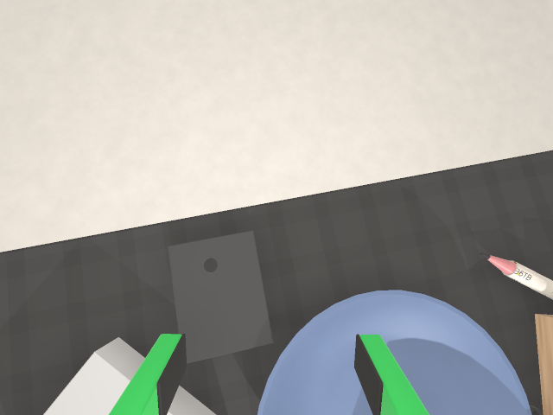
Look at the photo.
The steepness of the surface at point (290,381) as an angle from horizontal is 40 deg.
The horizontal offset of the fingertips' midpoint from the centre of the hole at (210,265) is 0.063 metres.
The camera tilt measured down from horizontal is 79 deg.
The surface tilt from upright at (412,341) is 62 deg.
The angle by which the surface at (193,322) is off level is 0 deg.
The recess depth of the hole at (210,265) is 0.004 metres.
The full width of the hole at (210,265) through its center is 0.010 metres.
